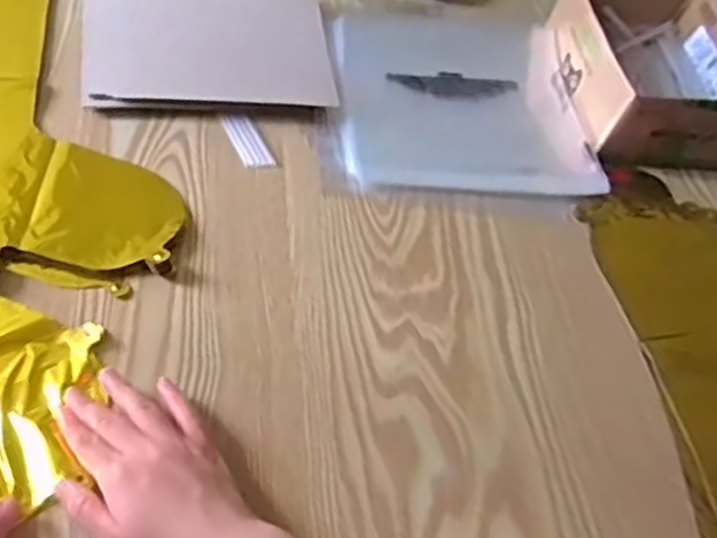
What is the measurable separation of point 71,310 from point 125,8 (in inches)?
14.10

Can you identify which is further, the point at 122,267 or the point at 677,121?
the point at 677,121

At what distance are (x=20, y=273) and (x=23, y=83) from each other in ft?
0.678

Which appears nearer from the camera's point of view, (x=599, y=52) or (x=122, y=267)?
(x=122, y=267)

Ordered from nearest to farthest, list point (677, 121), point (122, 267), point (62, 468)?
point (62, 468)
point (122, 267)
point (677, 121)

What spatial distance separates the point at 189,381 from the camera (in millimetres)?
506

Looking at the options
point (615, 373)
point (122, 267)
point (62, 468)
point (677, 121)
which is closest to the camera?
point (62, 468)

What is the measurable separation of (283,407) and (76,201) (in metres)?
0.226

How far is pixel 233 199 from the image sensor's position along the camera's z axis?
621mm

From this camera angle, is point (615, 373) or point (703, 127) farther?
point (703, 127)

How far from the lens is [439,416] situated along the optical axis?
0.544m

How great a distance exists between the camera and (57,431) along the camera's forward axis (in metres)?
0.456

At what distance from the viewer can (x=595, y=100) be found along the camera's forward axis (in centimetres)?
74.5

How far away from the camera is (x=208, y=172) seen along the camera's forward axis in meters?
0.631

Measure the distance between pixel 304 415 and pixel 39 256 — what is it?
0.221 m

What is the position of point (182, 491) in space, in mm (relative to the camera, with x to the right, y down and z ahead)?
(-97, 122, 415)

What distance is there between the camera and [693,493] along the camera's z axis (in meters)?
0.559

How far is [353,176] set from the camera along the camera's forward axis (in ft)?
2.187

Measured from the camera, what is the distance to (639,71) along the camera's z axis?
2.696 ft

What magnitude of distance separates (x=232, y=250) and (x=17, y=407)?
0.664 ft

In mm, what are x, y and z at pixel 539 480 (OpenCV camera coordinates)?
(107, 134, 536)

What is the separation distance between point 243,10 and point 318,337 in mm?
378

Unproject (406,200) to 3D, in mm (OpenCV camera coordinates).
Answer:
(32, -55, 667)
